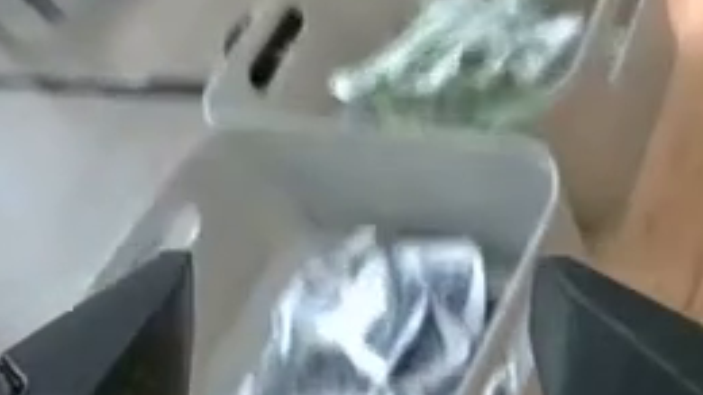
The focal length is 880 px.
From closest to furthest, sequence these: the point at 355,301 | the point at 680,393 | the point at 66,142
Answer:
the point at 680,393 → the point at 355,301 → the point at 66,142

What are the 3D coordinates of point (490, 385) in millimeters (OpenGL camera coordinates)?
(41, -56, -267)

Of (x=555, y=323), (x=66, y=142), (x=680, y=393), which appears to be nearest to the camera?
(x=680, y=393)

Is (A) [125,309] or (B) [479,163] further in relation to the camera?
(B) [479,163]

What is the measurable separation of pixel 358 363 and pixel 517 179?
96 millimetres

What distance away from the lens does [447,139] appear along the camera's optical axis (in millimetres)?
326

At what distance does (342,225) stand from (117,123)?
2155 millimetres

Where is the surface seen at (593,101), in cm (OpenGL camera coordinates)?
(9.1, 3.7, -33.6)

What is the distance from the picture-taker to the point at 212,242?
41.9cm

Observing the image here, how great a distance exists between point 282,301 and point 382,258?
0.178 ft

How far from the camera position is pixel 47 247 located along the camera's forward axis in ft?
7.283

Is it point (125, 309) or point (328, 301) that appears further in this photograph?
point (328, 301)

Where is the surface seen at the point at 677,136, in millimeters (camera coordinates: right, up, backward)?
(138, 26, -379)

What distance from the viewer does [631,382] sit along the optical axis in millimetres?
84

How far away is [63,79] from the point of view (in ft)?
9.359

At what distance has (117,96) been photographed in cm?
257.9

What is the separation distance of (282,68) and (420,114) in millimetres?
94

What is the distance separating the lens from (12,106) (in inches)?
115.34

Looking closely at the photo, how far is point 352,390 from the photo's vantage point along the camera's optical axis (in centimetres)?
35.2

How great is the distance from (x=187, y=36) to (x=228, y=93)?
2.238 meters

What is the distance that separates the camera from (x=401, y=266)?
0.370 meters

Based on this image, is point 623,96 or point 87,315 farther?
point 623,96

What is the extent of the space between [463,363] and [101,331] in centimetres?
25.8
